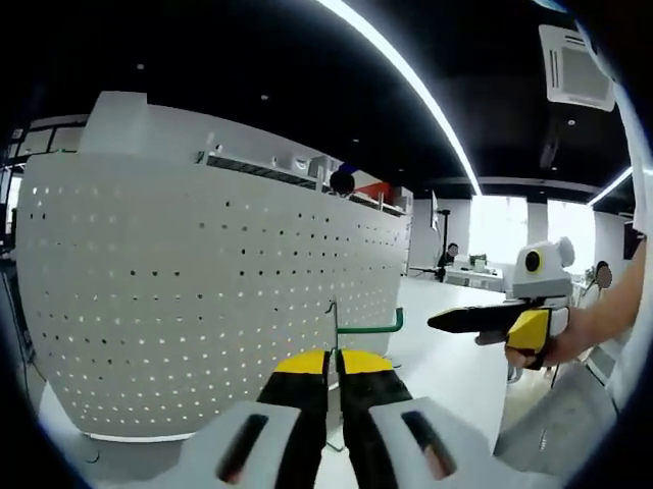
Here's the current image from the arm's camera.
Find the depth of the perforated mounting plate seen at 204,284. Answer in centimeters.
Its depth is about 20.6 centimeters.
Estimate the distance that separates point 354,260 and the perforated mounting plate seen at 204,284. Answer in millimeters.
~252 millimeters
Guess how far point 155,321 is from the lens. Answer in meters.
Estimated at 0.165 meters.
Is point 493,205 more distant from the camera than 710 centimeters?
no
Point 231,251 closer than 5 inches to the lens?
no
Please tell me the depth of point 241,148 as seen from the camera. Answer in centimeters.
Approximately 248.0 centimeters.
